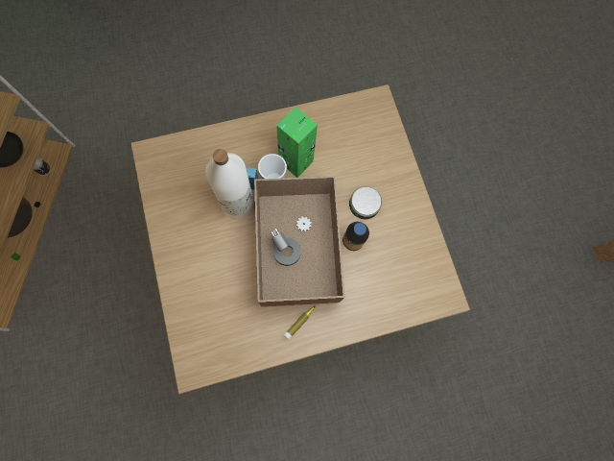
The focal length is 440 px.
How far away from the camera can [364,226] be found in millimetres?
1056

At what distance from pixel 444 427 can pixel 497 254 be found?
75.1cm

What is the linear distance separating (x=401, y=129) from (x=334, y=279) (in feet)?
1.572

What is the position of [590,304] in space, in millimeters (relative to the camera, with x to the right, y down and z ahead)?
(1207, 317, 1862)

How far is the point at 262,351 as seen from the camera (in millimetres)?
1086

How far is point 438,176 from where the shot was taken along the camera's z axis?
1.991 metres

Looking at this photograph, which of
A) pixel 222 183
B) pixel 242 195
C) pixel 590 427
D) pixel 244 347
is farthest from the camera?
pixel 590 427

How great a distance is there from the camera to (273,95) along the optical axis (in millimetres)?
2068

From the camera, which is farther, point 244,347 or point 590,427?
point 590,427

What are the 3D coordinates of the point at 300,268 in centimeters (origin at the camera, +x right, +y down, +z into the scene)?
(-1.6, 9.9, 114.0)

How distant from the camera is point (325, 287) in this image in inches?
44.48

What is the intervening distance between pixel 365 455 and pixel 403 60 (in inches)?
70.02

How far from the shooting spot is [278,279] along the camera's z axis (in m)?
1.131

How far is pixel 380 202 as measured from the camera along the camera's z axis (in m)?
1.162

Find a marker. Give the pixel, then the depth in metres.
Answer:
(298, 323), 1.089 metres

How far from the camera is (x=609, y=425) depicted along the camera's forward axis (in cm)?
173.8

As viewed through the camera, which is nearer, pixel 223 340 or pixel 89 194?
pixel 223 340

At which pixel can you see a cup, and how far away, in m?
[271,166], 1.172 m

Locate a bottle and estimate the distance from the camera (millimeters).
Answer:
(230,184), 940 millimeters

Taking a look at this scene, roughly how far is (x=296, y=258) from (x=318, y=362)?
786 millimetres
